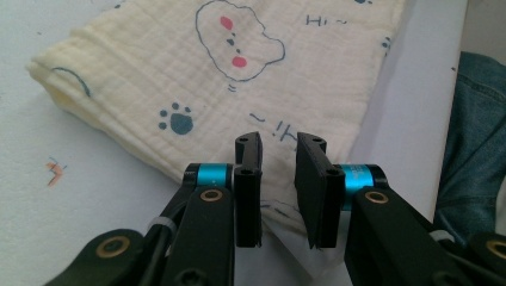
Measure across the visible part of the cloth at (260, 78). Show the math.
True size ≈ 13.2 cm
Endpoints: (103, 14), (361, 119)
Size in the image = √((361 − 103)² + (119 − 14)²) = 279 px
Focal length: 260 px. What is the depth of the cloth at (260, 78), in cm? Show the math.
Distance = focal length × true size / size in the image = 260 × 13.2 / 279 = 12.3 cm
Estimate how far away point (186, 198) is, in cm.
7.3
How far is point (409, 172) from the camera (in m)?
0.122
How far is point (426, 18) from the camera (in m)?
0.188
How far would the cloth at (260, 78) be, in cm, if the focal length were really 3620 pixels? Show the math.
Distance = focal length × true size / size in the image = 3620 × 13.2 / 279 = 171.3 cm
